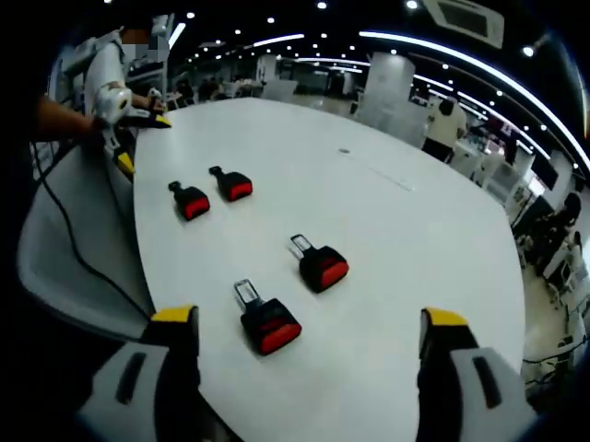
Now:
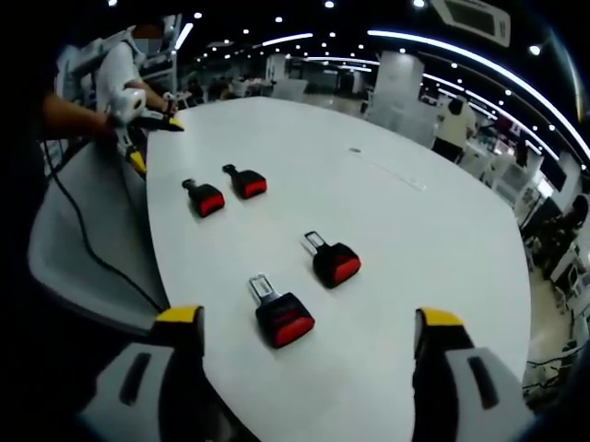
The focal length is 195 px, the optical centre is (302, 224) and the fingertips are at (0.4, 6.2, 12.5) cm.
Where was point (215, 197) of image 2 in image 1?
[200, 200]
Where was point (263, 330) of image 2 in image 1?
[249, 336]
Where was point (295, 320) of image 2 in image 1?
[281, 327]
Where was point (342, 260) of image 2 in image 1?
[329, 264]
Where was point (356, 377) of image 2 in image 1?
[346, 381]
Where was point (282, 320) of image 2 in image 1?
[268, 326]
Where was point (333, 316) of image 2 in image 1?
[320, 321]
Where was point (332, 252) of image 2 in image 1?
[319, 256]
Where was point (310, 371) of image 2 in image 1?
[298, 375]
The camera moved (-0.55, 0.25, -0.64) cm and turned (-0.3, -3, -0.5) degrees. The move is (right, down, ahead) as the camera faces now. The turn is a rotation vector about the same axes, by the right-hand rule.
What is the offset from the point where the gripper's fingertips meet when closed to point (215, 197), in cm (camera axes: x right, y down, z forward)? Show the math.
In image 1: (200, 200)
Lens distortion: small
Corrected for the turn = (200, 200) rotated by (0.3, 3, 0.5) degrees = (213, 199)
Parallax in x = 213 - 215 = -2 px, too small to triangulate
Depth by eye ~ 30.1 cm
Right of the camera ~ -14.5 cm
Down from the camera ~ -4.6 cm
From the fingertips = (right, down, depth) - fingertips = (-14.5, -4.6, 30.1) - (0.4, 6.2, 12.5) = (-14.9, -10.8, 17.6) cm
Would closing now pinch that exact spot? no
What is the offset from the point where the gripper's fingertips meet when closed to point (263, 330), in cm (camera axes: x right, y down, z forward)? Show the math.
In image 1: (249, 336)
Lens distortion: too large to triangulate
Depth by eye ~ 18.2 cm
Right of the camera ~ -4.1 cm
Down from the camera ~ 11.2 cm
From the fingertips = (right, down, depth) - fingertips = (-4.1, 11.2, 18.2) - (0.4, 6.2, 12.5) = (-4.5, 5.0, 5.7) cm
Would closing now pinch that exact spot? no
